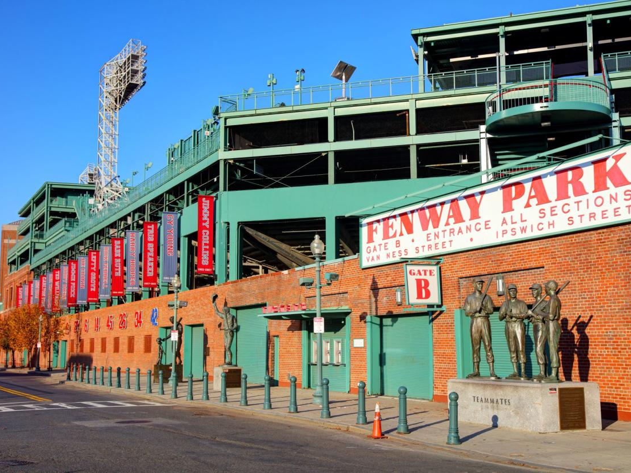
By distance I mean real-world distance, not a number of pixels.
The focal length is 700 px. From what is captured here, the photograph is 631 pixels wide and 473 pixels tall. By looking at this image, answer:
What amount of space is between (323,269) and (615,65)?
64.4ft

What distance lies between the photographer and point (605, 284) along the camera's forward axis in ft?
53.7

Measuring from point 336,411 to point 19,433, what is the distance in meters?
8.24

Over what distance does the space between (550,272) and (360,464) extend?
8.99 m

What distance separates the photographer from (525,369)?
18.6m

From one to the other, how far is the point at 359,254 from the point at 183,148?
1121 inches

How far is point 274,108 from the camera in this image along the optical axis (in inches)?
1558

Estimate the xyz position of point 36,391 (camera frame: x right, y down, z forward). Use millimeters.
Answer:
(-12671, 7017, 31754)

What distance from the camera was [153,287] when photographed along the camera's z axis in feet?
158

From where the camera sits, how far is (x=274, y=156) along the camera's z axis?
40.0 metres

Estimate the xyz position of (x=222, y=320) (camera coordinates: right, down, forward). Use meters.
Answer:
(-4.64, 4.18, 34.82)

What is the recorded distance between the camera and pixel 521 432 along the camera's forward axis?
579 inches

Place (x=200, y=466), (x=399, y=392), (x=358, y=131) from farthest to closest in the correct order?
(x=358, y=131), (x=399, y=392), (x=200, y=466)

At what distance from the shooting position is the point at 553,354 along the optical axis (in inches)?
597

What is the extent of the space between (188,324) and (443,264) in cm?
2208

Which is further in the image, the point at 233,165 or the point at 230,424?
the point at 233,165

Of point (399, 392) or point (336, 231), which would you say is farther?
point (336, 231)

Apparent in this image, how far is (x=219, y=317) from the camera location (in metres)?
35.9

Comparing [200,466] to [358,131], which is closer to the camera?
[200,466]

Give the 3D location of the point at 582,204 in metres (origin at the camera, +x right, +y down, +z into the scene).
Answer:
(6.61, -0.80, 17.14)

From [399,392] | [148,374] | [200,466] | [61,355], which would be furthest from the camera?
[61,355]

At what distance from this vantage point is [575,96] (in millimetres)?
28407

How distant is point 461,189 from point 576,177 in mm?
4446
